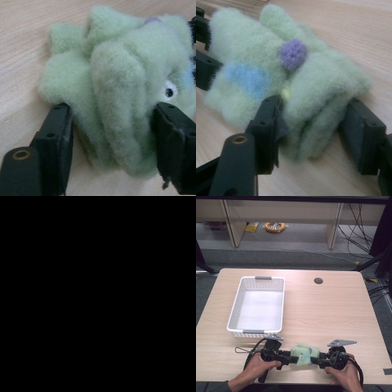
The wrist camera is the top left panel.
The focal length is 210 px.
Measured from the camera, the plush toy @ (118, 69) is 8.1 cm away.
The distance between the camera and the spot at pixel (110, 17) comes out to 10.2 cm.
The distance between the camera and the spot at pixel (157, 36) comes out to 9.7 cm.
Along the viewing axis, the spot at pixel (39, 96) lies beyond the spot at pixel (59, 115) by 2.9 cm.
